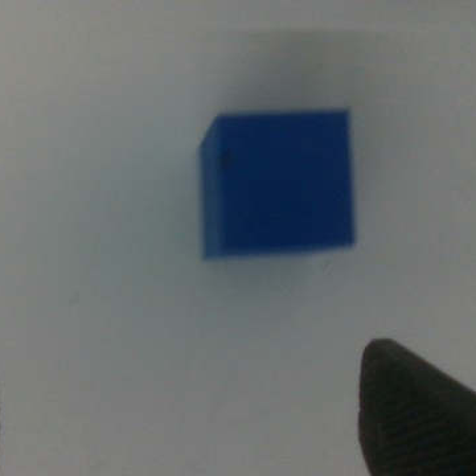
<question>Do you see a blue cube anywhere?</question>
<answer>yes</answer>
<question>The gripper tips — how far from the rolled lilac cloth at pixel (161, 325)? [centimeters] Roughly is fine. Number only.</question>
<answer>not in frame</answer>
